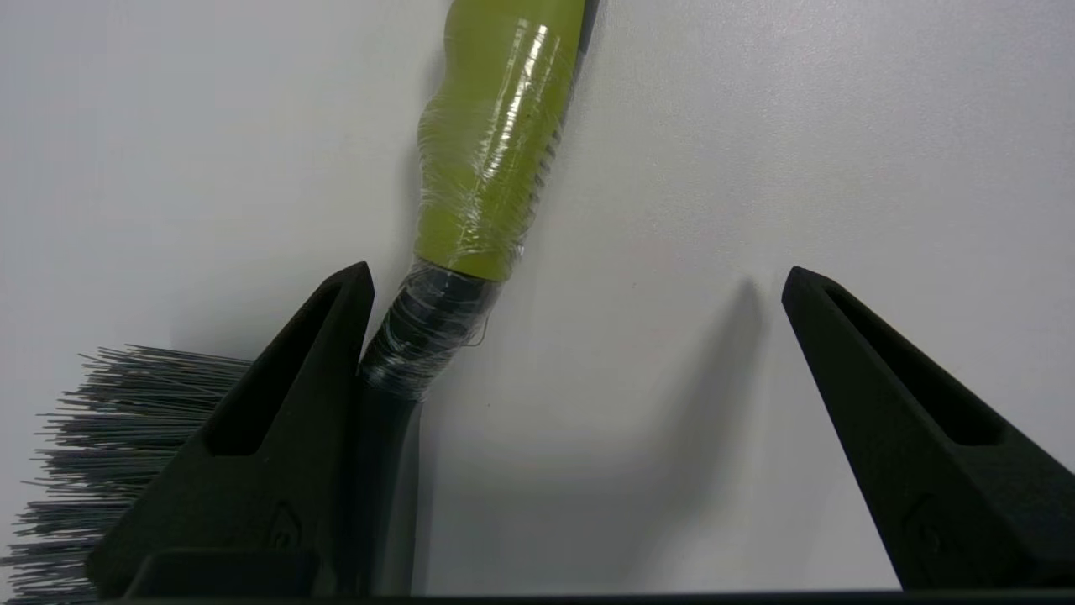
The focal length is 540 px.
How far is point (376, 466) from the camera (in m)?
0.105
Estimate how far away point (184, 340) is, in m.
0.154
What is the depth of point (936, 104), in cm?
13.0
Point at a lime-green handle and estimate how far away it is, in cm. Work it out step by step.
Location: (494, 110)
Opposite edges: (425, 111), (554, 145)
Apparent span = √((554 − 425)² + (145 − 111)²) = 133 px
True span ≈ 2.7 cm
Depth = focal length × true span ÷ apparent span = 540 × 2.7 ÷ 133 = 11.0 cm
